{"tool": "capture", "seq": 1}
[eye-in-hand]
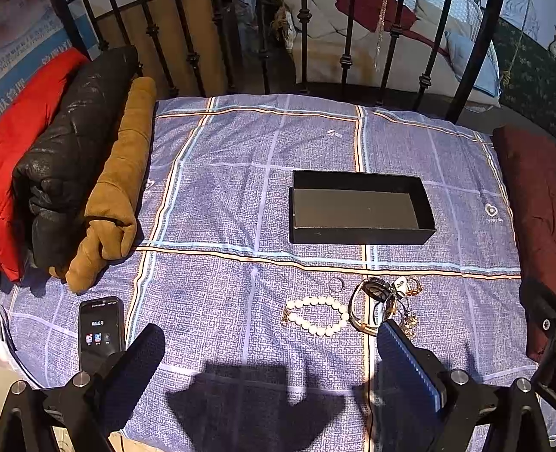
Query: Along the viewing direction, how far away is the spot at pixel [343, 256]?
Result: Roughly 341 mm
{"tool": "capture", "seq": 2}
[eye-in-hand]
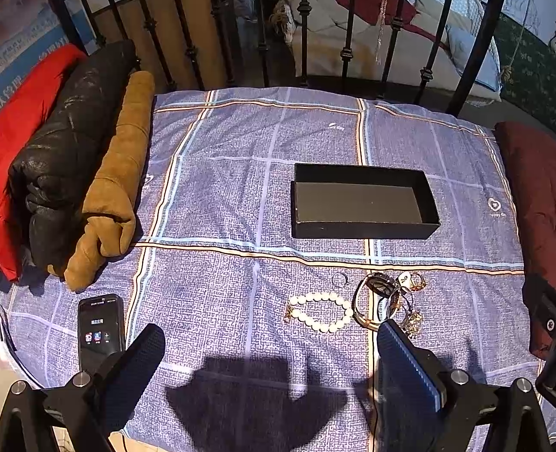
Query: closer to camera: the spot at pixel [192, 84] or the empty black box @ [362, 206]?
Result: The empty black box @ [362, 206]
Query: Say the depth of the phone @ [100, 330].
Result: Roughly 265 mm
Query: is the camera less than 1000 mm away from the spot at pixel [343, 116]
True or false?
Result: True
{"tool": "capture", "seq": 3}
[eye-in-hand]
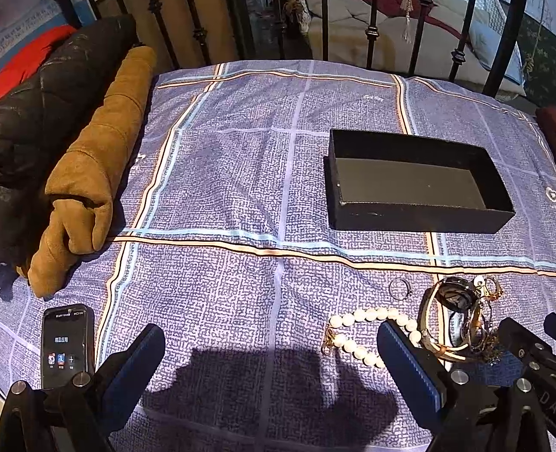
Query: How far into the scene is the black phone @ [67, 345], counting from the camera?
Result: Roughly 173 mm
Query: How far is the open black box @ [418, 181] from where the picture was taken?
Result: Roughly 262 mm
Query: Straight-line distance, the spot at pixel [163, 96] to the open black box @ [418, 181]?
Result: Roughly 420 mm
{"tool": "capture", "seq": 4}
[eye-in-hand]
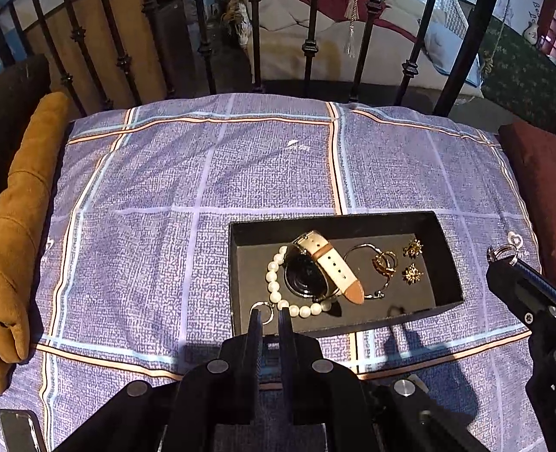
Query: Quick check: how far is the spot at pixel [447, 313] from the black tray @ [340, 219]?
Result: Roughly 149 mm
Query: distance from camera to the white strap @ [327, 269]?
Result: Roughly 179 mm
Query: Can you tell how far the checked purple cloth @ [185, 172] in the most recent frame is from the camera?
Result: Roughly 286 mm
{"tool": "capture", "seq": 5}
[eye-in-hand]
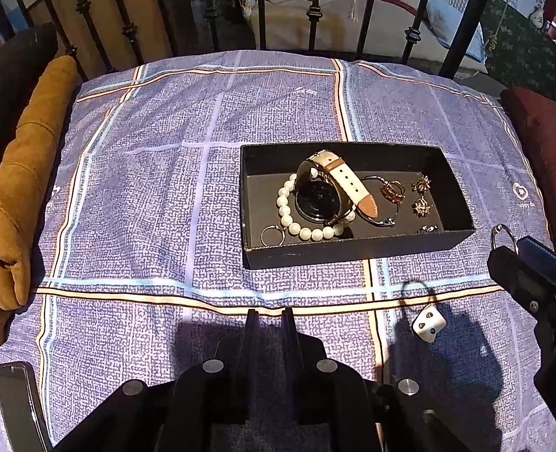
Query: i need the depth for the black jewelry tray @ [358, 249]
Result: Roughly 191 mm
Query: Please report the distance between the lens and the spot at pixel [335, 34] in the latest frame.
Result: Roughly 804 mm
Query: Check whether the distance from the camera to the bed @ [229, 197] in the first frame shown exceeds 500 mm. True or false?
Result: False
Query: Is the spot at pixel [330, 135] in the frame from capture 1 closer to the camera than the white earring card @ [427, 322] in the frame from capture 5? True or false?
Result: False
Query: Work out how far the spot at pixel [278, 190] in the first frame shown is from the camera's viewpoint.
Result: Roughly 393 mm
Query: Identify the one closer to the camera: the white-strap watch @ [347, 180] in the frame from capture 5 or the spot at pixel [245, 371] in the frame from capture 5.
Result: The spot at pixel [245, 371] in the frame from capture 5
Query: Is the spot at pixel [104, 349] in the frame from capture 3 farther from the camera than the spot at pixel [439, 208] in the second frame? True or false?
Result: False
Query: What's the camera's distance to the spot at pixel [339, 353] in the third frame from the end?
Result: Roughly 175 mm
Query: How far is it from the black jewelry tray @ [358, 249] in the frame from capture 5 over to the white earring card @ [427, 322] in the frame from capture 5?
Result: Roughly 88 mm
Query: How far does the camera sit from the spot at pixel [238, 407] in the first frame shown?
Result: Roughly 233 mm
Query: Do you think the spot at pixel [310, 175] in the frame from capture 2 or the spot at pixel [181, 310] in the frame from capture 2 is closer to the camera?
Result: The spot at pixel [181, 310] in the frame from capture 2
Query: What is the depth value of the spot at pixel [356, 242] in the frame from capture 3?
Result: Roughly 230 mm
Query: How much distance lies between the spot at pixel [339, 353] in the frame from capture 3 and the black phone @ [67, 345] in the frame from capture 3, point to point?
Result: Roughly 248 mm
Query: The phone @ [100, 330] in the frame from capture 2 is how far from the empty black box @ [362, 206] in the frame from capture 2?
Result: Roughly 398 mm
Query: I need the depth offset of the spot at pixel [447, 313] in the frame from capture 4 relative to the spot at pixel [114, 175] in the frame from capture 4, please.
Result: Roughly -70 mm
